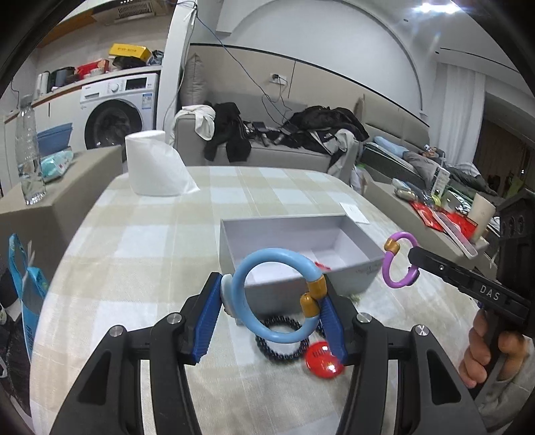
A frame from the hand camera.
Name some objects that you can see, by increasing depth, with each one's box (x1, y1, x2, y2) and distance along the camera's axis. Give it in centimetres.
black bead bracelet: [255, 316, 325, 363], 16.1 cm
white open box: [219, 215, 385, 316], 31.2 cm
white paper roll: [125, 130, 200, 196], 34.9 cm
gray sofa: [364, 181, 492, 277], 51.3 cm
gray sofa: [175, 115, 358, 183], 108.5 cm

